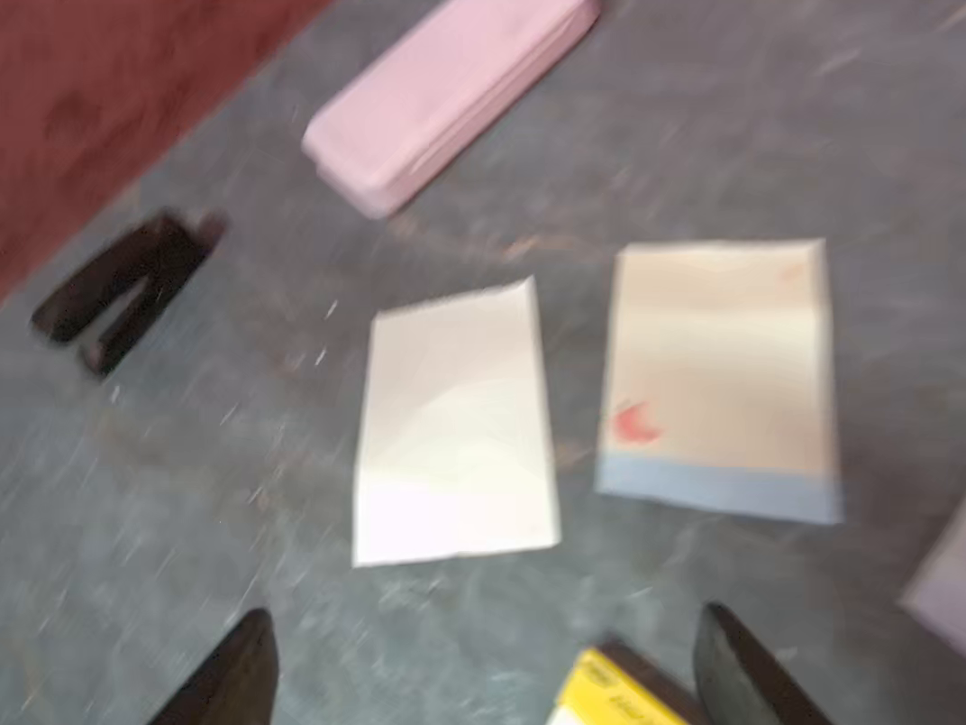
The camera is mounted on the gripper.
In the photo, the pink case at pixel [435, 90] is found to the left of the gripper.
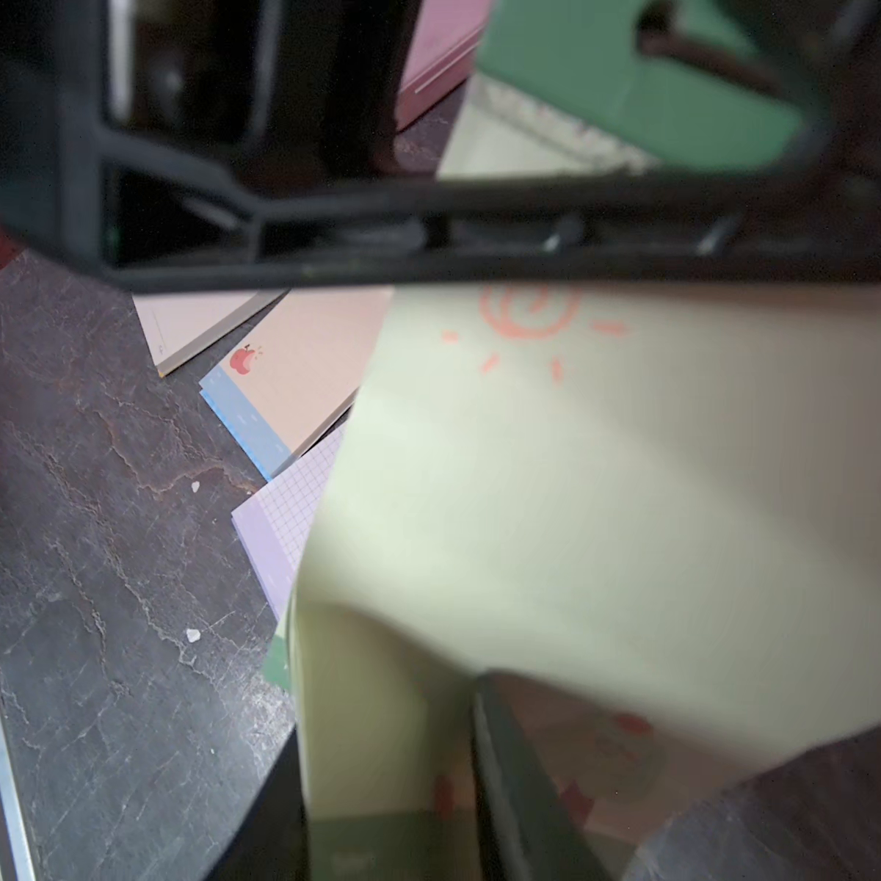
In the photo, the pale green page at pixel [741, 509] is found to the right of the gripper.
